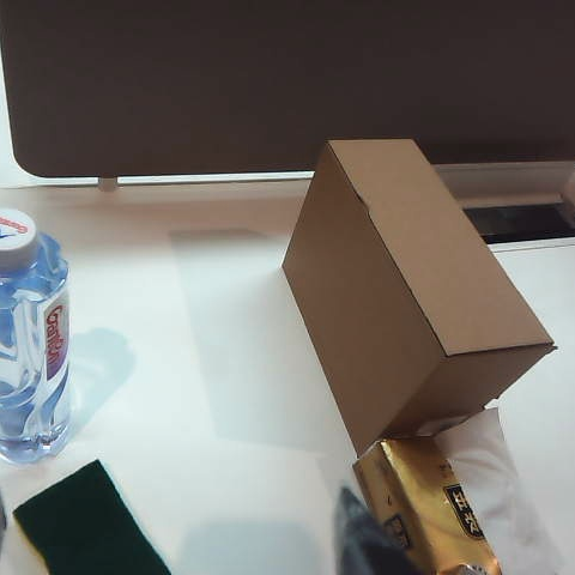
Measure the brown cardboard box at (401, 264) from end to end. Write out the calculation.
True size ≈ 25.5 cm
Edge pixels: (352, 140), (461, 414)
Apparent size = sqrt((461 - 352)^2 + (414 - 140)^2) = 295 px
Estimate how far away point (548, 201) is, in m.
0.829
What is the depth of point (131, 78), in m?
0.543
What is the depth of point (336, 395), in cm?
52.5
